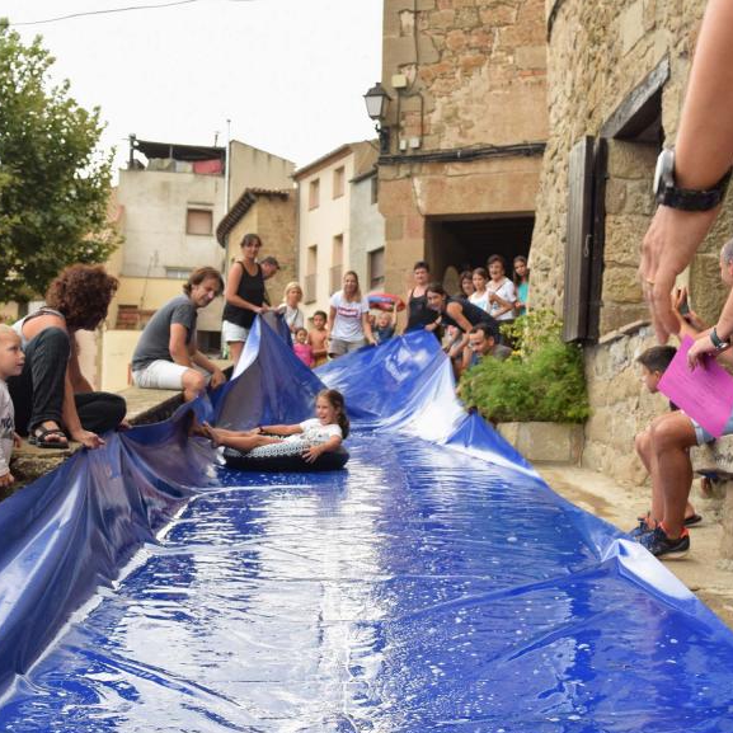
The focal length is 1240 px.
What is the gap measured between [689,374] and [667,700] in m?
1.61

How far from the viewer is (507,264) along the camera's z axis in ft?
77.5

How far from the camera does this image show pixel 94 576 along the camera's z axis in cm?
428

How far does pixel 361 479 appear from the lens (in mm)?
8039

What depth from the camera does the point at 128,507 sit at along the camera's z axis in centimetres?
549

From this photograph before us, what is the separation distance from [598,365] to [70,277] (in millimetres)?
4265

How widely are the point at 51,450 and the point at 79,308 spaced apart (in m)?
1.07

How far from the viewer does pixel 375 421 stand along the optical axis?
12519mm

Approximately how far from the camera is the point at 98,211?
978 inches

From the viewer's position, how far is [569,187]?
9322 millimetres

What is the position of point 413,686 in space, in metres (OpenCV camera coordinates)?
(0.12, 0.79, 3.04)

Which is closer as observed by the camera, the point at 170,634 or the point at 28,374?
the point at 170,634

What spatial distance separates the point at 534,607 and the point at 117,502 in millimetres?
2123

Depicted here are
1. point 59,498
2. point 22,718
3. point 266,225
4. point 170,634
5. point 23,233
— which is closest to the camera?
point 22,718

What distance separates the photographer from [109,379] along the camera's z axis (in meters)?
49.2

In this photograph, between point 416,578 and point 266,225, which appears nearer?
point 416,578

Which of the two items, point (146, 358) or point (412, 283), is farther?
point (412, 283)

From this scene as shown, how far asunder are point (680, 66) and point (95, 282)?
339cm

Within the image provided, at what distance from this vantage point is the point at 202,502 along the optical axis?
6846 millimetres

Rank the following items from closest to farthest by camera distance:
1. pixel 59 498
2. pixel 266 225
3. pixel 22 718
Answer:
pixel 22 718 → pixel 59 498 → pixel 266 225

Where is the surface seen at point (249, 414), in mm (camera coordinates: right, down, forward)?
(-1052, 435, 11152)

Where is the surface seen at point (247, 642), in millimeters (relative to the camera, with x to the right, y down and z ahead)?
(-343, 791, 3533)

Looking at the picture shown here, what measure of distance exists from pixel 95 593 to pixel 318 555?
1.16m
